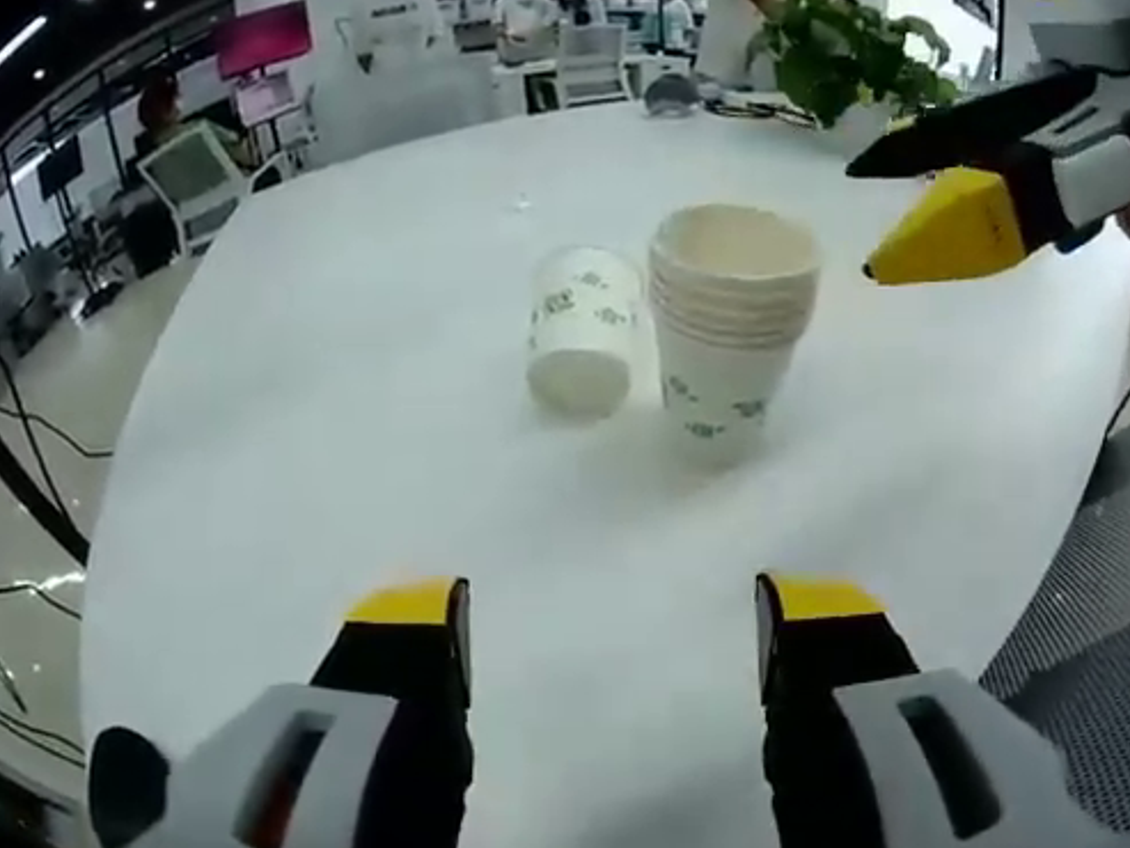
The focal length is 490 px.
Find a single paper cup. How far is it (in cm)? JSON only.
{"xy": [583, 331], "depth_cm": 25.1}
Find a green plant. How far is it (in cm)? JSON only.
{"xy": [849, 44], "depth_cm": 58.7}
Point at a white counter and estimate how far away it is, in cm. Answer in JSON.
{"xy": [322, 470], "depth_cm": 24.9}
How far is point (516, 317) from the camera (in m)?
0.36
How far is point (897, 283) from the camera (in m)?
0.12
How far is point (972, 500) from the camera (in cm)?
20.5
